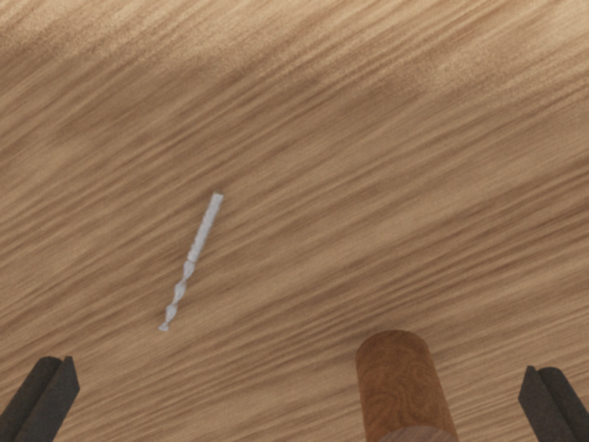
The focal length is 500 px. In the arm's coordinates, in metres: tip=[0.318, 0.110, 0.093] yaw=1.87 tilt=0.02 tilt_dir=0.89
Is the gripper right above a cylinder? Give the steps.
Cylinder: pixel (402, 390)
Where the gripper would land: (298, 243)
Gap right in the image ~ 0.032 m
Gap up in the image ~ -0.035 m
Image right, in the arm's axes = (cos(yaw), sin(yaw)) = (cos(1.87), sin(1.87)) = (-0.295, 0.956)
Image up, in the arm's axes = (-sin(yaw), cos(yaw)) = (-0.956, -0.295)
Move = gap right * image right + gap up * image up = 0.032 * (-0.295, 0.956) + (-0.035) * (-0.956, -0.295) = (0.024, 0.041) m
Target = tip + move = (0.318, 0.110) + (0.024, 0.041) = (0.342, 0.151) m
Length of the move = sqrt(0.024**2 + 0.041**2) = 0.048 m
Lined up (within 0.02 m)? 0.048 >= 0.02, so no
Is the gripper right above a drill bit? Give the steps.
Drill bit: pixel (194, 254)
Where the gripper would land: (298, 243)
Gap right in the image ~ -0.033 m
Gap up in the image ~ -0.002 m
Image right, in the arm's axes = (cos(yaw), sin(yaw)) = (cos(1.87), sin(1.87)) = (-0.295, 0.956)
Image up, in the arm's axes = (-sin(yaw), cos(yaw)) = (-0.956, -0.295)
Move = gap right * image right + gap up * image up = -0.033 * (-0.295, 0.956) + (-0.002) * (-0.956, -0.295) = (0.012, -0.031) m
Target = tip + move = (0.318, 0.110) + (0.012, -0.031) = (0.330, 0.079) m
Length of the move = sqrt(0.012**2 + (-0.031)**2) = 0.033 m
Lined up (within 0.02 m)? 0.033 >= 0.02, so no
